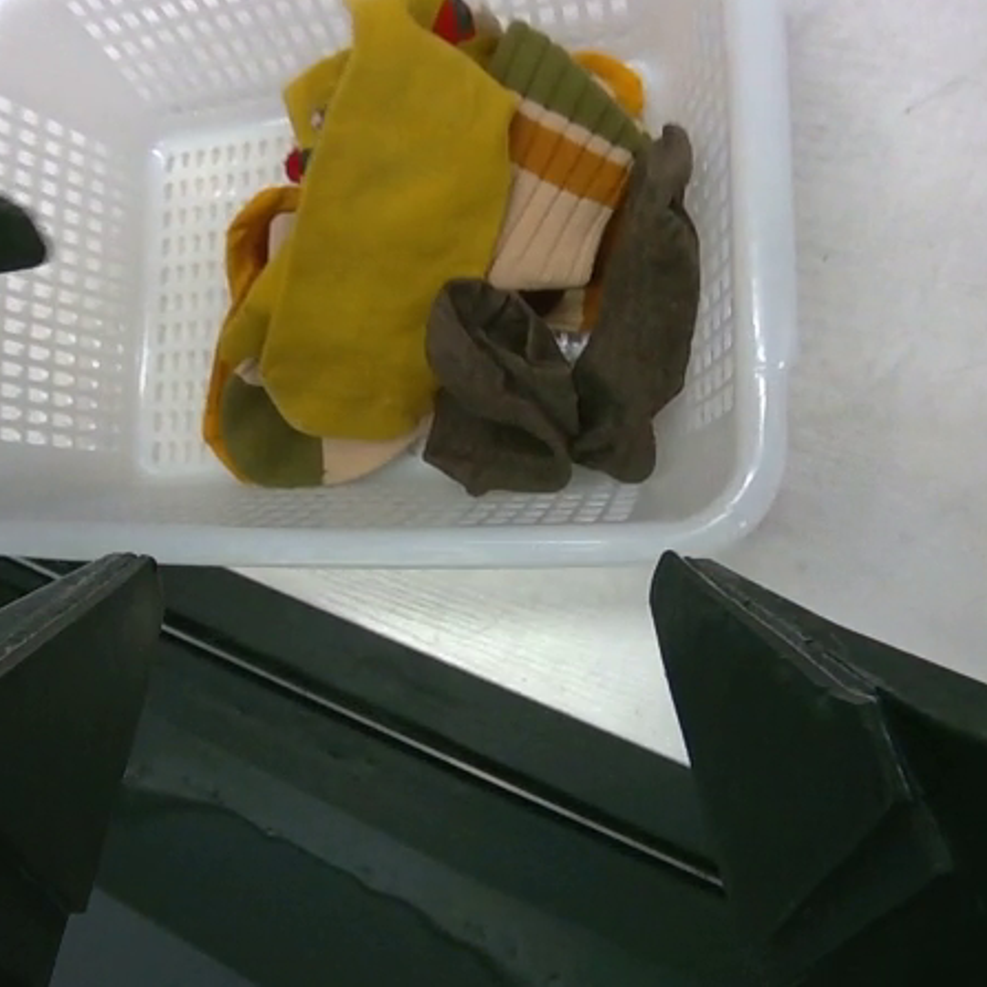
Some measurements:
[INFO] the dark brown sock at column 630, row 369 depth (from camera): 34.2 cm
[INFO] the dark brown sock at column 630, row 369 lateral displacement: 9.0 cm right
